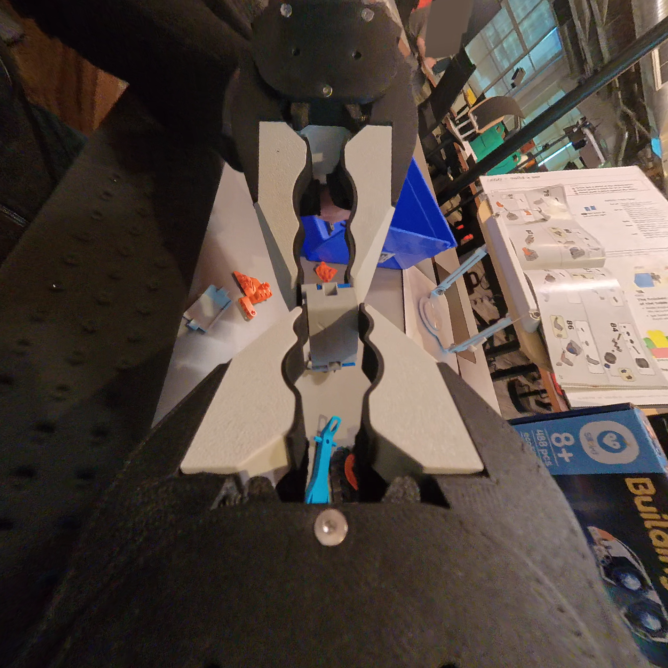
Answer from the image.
- farther object (pixel x=212, y=281 | pixel x=529, y=186): pixel x=529, y=186
- pixel x=648, y=529 z distance from camera (m): 0.260
- 3D dist pixel x=581, y=26 to pixel x=474, y=155 (m): 4.769
- pixel x=540, y=380 z-depth (m): 3.405
- pixel x=474, y=155 depth (from camera) (m): 2.512
- viewer distance to pixel x=157, y=360 (m): 0.200
